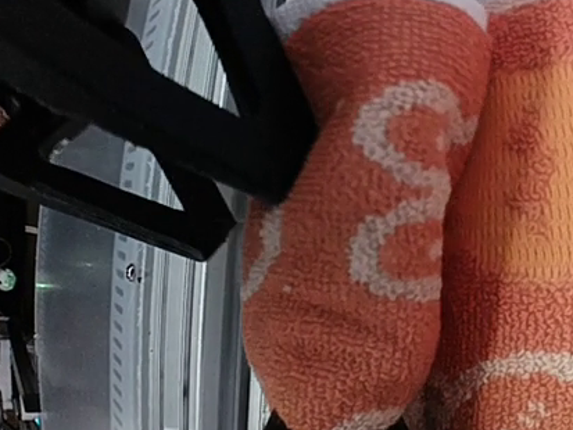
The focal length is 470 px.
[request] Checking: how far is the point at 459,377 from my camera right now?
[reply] The depth is 9.0 cm.
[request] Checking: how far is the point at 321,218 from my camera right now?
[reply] The depth is 8.1 cm.
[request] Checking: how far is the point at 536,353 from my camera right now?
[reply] The depth is 7.8 cm.
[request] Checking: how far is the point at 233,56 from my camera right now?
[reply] The depth is 8.3 cm.
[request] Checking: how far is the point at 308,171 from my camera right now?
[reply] The depth is 8.3 cm.
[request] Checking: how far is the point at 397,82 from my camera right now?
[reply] The depth is 7.7 cm.
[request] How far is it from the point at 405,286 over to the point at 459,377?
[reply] Estimated: 2.8 cm.
